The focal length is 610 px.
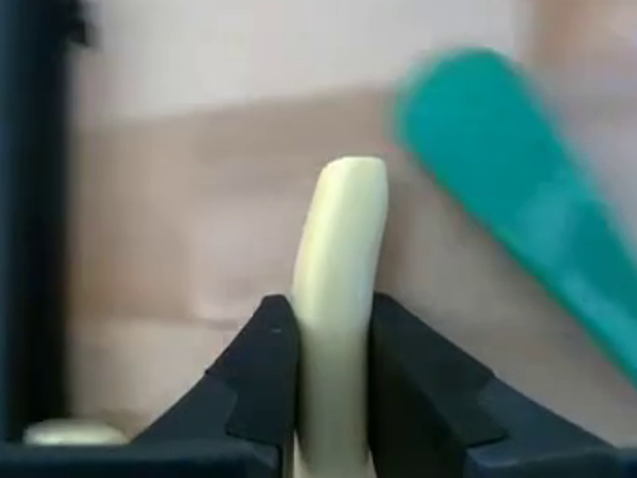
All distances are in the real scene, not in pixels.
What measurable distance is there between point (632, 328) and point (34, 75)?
0.399ft

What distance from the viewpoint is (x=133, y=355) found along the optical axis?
0.12m

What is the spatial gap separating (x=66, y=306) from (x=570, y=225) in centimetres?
9.9

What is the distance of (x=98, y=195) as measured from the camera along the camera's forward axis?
0.421ft

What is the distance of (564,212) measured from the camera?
9.9cm

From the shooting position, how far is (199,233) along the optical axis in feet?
0.40

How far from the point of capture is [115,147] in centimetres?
12.8

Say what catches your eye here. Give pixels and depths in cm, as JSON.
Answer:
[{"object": "pale handle", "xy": [341, 283], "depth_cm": 9.7}, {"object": "green handle", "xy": [553, 239], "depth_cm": 9.9}]

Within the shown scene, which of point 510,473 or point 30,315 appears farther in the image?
point 30,315

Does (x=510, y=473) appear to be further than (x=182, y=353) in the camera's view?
No

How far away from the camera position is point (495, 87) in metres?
0.10

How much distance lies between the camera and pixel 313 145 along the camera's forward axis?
0.379ft

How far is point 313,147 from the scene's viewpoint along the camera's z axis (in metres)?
0.12

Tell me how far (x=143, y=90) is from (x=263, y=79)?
28mm

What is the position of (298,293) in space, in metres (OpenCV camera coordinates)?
(-0.004, 0.009, 0.099)

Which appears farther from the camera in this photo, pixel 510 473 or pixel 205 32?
pixel 205 32

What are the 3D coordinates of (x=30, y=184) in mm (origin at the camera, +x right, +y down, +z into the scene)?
(-61, -11, 122)

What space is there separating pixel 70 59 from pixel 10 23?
15mm
